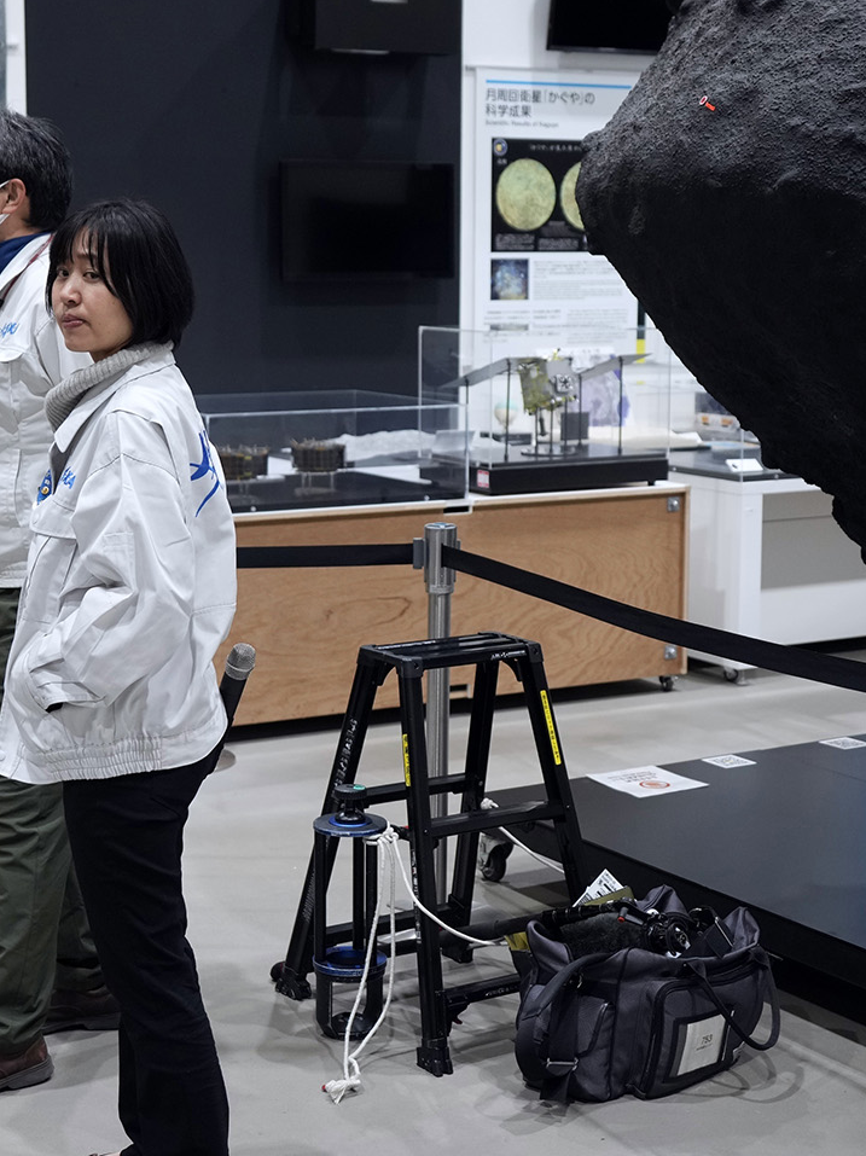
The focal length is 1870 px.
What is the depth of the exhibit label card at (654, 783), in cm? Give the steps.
Opposite edges: (588, 776), (706, 786)
Real size: about 27.2 cm
Size in pixels = sqrt((706 - 588)^2 + (786 - 776)^2) = 118 px
Distance from the camera = focal length * real size / size in pixels = 1870 * 27.2 / 118 = 431.1 cm
